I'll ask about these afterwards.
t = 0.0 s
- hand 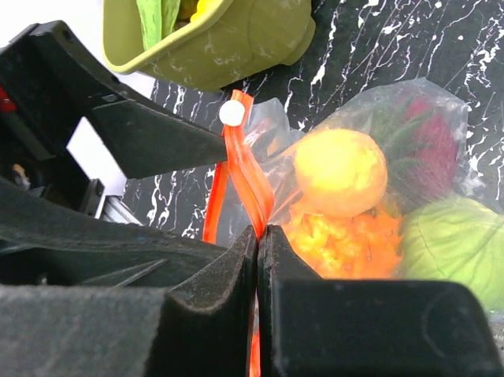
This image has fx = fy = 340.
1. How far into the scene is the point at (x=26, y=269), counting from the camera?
13.6 centimetres.
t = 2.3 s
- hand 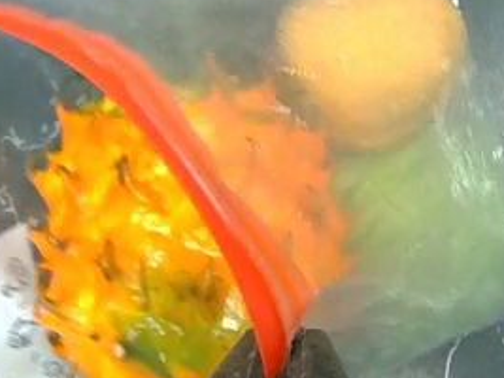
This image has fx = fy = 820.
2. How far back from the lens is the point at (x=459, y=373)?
37.0 centimetres.
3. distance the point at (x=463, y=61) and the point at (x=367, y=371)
15.0 centimetres.
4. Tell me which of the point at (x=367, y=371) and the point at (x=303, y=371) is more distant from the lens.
The point at (x=367, y=371).
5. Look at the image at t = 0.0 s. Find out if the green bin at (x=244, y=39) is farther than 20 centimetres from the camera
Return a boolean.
True
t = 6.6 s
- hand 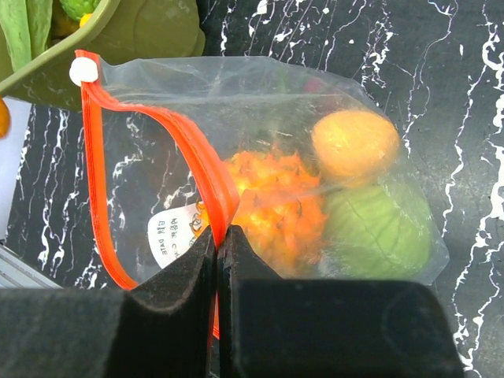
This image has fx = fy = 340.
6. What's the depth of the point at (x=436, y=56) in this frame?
33.1 centimetres.
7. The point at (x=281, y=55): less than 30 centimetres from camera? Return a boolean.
False
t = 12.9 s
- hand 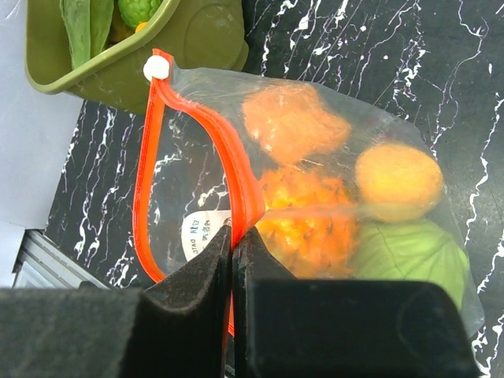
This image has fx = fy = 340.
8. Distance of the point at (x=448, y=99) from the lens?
34.6 centimetres.
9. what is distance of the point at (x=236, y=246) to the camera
12.7 centimetres.
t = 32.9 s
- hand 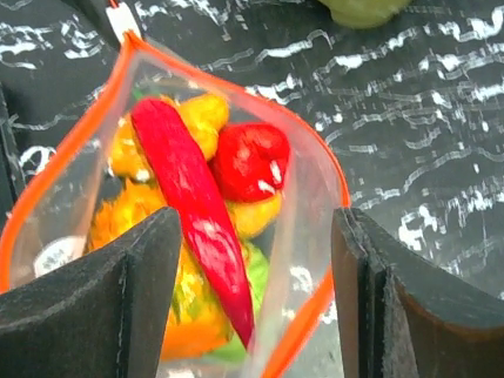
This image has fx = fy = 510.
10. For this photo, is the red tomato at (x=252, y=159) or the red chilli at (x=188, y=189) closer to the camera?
The red chilli.
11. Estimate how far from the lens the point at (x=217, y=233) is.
27.3 centimetres.
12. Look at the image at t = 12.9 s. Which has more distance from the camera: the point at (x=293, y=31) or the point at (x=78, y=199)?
The point at (x=78, y=199).
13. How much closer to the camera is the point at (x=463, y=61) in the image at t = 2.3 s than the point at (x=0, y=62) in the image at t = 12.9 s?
19.4 centimetres.
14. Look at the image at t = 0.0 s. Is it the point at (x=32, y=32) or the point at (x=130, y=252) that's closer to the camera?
The point at (x=130, y=252).
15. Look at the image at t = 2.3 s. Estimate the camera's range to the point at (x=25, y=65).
42.5 centimetres.
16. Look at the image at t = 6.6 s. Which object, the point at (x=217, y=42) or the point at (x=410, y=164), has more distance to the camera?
The point at (x=217, y=42).
